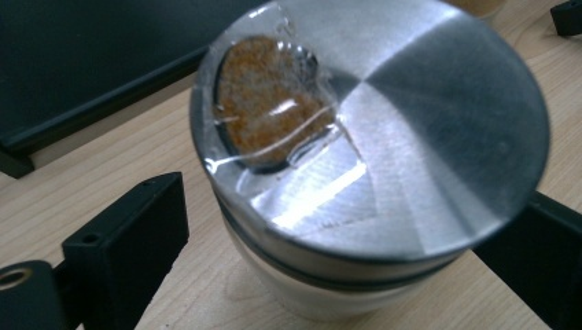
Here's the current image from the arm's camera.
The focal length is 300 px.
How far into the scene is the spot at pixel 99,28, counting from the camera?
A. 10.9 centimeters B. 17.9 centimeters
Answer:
B
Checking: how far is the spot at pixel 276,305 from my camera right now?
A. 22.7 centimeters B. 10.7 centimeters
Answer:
B
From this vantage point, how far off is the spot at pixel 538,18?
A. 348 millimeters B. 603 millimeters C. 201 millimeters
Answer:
C
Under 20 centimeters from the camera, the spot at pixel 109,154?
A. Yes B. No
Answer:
A
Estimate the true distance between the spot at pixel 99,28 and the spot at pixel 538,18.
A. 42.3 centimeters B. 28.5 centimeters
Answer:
B
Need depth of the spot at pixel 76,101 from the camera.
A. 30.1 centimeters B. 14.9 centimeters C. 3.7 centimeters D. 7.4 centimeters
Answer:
B
